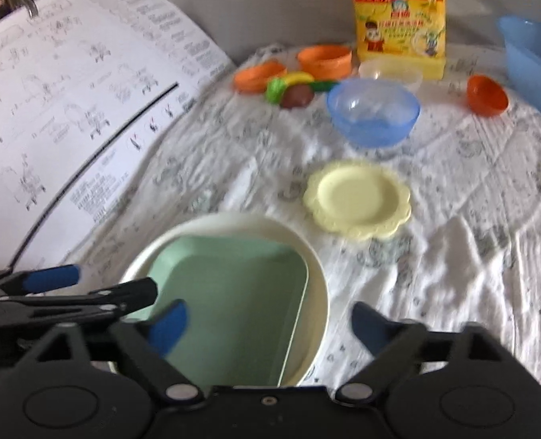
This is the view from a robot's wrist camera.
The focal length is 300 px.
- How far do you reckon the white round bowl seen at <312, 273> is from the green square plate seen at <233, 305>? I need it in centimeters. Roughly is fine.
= 7
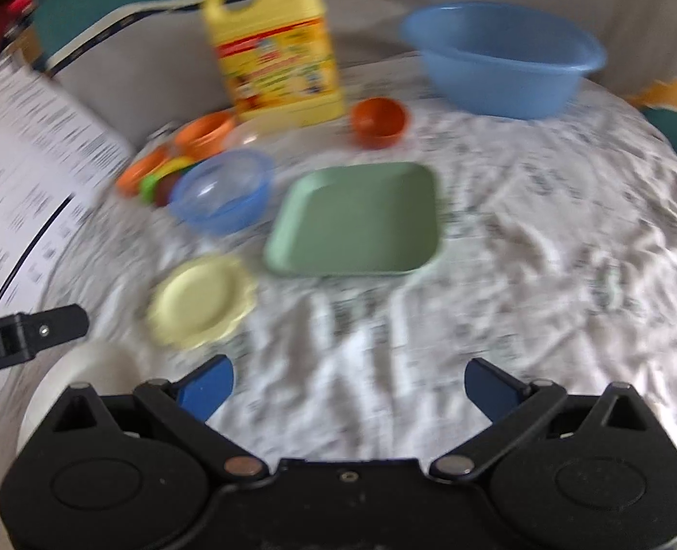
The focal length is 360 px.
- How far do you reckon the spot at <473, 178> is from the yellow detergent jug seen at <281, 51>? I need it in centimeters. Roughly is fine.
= 28
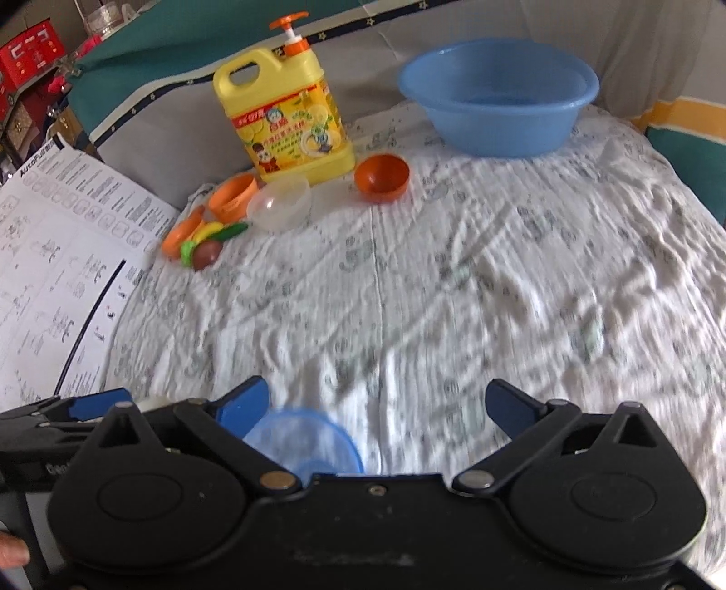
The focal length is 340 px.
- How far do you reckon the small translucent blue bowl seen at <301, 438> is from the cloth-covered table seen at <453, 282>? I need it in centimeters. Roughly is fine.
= 18
